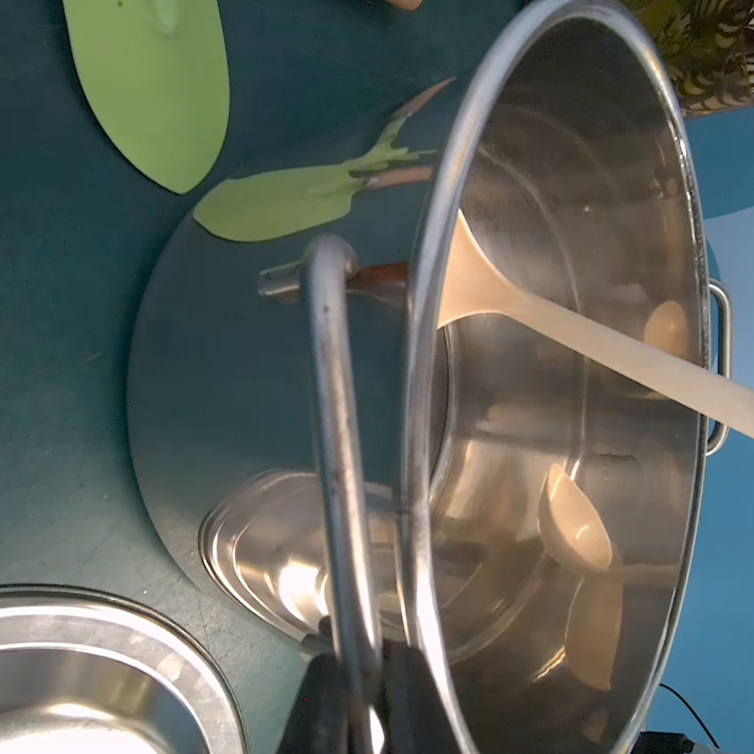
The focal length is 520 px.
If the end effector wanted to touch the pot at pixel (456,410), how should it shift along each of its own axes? 5.2 cm to the right, 9.7 cm down and 21.4 cm forward
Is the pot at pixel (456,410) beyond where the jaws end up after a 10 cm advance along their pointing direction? Yes
